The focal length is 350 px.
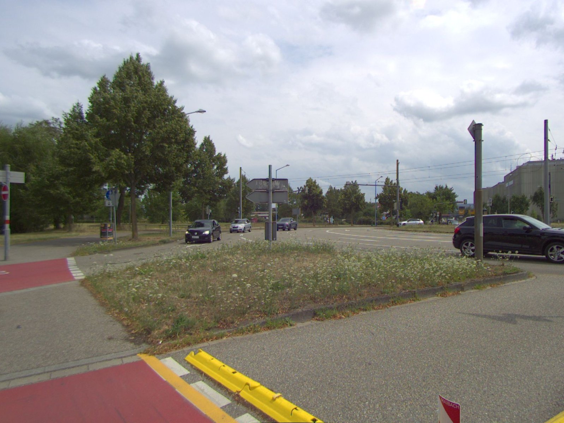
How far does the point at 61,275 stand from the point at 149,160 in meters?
13.9

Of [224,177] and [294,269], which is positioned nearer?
[294,269]

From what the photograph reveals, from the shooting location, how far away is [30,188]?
102ft

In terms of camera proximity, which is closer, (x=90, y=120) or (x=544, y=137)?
(x=90, y=120)

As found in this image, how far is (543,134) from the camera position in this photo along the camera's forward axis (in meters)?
27.4

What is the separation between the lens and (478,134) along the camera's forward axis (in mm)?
9185

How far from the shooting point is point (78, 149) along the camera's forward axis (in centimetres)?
1977

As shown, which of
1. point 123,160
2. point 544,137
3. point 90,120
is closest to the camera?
point 123,160

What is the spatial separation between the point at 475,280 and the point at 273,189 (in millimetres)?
8856

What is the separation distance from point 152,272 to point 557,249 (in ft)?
39.0

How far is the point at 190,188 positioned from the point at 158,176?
14.6 meters

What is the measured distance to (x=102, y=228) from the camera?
66.6 feet

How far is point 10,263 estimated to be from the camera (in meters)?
12.1

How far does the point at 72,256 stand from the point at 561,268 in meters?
16.4

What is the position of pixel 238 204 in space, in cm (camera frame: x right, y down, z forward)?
(-745, -121, 6000)

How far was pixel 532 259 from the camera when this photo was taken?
1081 centimetres

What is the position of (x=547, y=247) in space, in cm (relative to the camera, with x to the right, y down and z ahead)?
(844, 109, 1067)

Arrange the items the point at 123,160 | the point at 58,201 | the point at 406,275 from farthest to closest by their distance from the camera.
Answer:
the point at 58,201, the point at 123,160, the point at 406,275

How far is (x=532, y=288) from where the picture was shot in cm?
666

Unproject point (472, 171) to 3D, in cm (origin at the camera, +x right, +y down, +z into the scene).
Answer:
(503, -100, 895)

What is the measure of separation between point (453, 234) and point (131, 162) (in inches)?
700

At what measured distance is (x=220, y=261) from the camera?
10.1m

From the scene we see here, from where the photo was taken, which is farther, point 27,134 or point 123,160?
point 27,134
